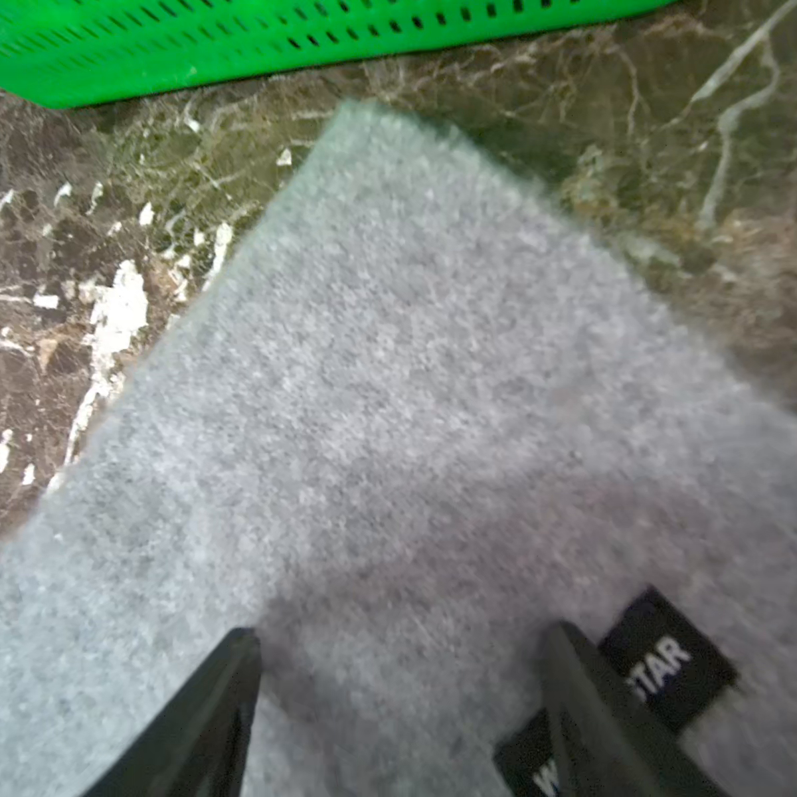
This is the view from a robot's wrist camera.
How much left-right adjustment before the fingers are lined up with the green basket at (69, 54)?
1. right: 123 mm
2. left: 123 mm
2
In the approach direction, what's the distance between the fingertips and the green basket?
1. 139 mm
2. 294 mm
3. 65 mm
1
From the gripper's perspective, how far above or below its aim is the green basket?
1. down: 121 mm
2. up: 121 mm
2
